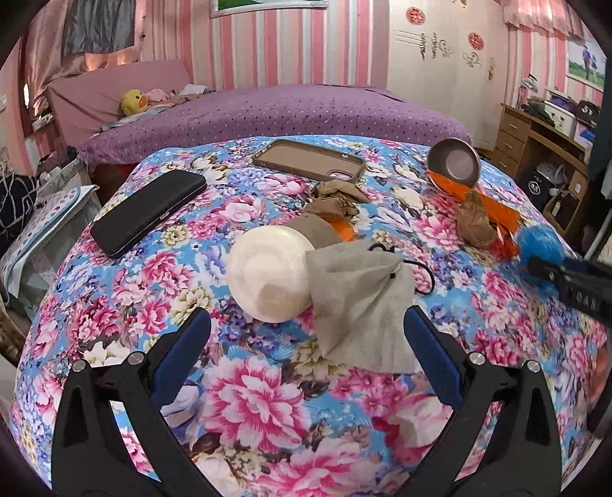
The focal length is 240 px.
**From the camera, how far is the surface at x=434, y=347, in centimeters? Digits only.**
7.4

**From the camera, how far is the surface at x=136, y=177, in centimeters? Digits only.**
30.1

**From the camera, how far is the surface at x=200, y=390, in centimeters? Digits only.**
10.6

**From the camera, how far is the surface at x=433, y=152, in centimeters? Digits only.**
27.3

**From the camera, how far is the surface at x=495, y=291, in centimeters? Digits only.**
15.2

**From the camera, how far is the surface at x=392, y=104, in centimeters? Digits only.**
98.5

